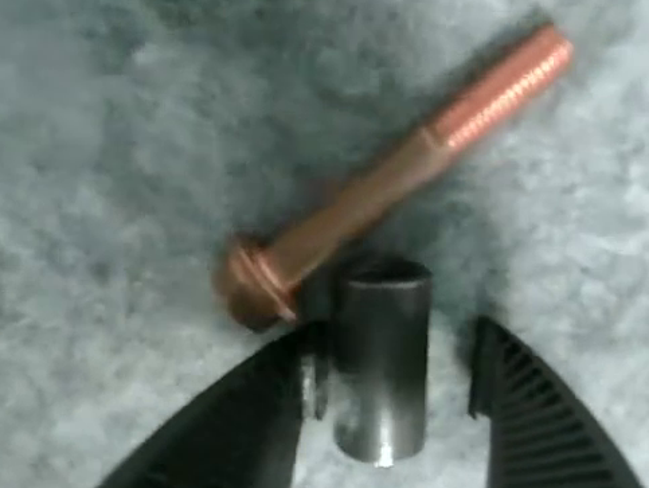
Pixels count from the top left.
Estimate the distance between the camera and the short dark metal sleeve near (x=380, y=355). Measure in m. Use a full sentence.
Seen from the camera, the short dark metal sleeve near (x=380, y=355) lies at a depth of 0.103 m.
Could you estimate how far the point at (x=470, y=242) is from the camera? Measure in m. Use a full sentence.
From the viewpoint of this photo, the point at (x=470, y=242) is 0.111 m away.
Estimate the distance between the camera and the point at (x=73, y=98). Measure in m. Use a full sentence.
By my estimate, the point at (x=73, y=98) is 0.111 m from the camera.
